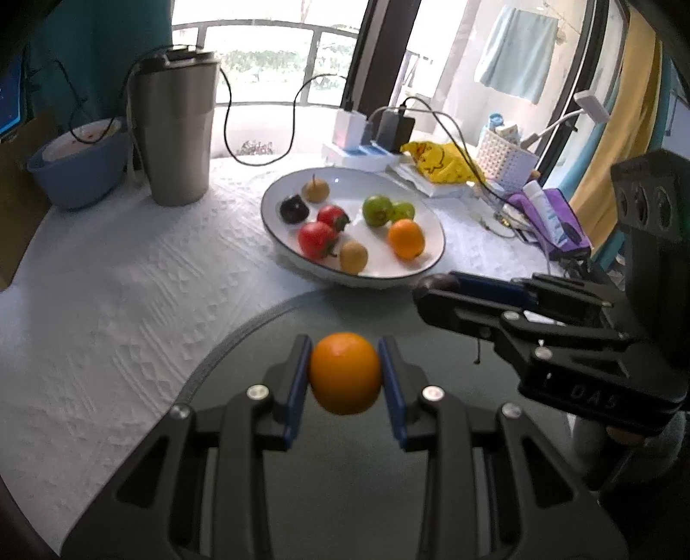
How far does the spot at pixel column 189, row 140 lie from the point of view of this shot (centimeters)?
19 centimeters
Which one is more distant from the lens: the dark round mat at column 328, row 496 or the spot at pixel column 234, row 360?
the spot at pixel column 234, row 360
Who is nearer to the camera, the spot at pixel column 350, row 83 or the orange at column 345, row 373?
the orange at column 345, row 373
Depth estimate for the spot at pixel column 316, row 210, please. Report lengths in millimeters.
267 millimeters
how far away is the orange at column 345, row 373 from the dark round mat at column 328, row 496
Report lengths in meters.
0.08 meters
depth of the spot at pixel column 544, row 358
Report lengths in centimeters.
7 centimeters
